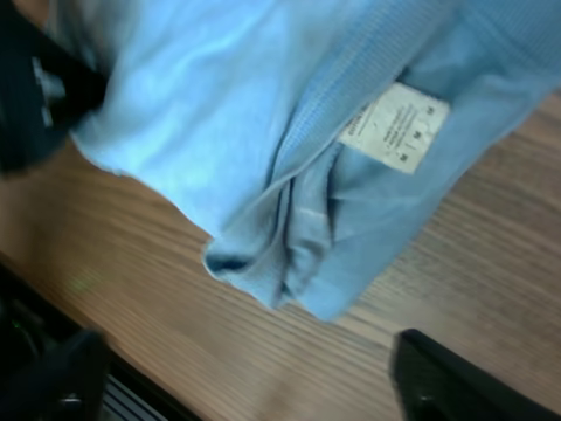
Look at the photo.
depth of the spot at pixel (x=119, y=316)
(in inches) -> The spot at pixel (x=119, y=316) sits about 13.1in away.
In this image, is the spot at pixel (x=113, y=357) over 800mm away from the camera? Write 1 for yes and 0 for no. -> 0
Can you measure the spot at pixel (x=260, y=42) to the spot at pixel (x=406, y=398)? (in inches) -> Around 5.5in.
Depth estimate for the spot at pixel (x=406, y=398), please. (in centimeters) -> Somewhere near 9.1cm.
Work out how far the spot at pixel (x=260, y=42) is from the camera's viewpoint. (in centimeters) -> About 16.1cm.
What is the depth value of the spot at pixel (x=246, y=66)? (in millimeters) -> I'd say 165mm.
